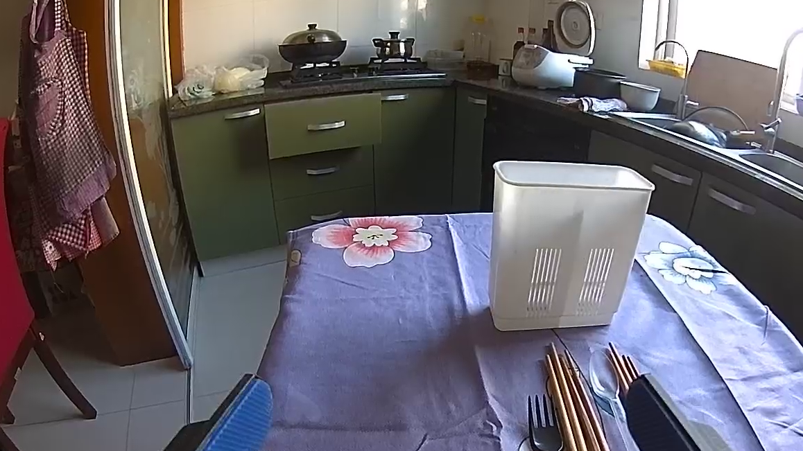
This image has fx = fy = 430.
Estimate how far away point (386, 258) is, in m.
0.539
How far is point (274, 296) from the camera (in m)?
1.660
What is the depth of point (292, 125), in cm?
151.9
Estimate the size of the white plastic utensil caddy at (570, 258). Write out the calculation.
Actual span: about 16.2 cm
Endpoints: (567, 326), (575, 164)
Apparent span = sqrt((575 - 567)^2 + (326 - 164)^2) = 162 px
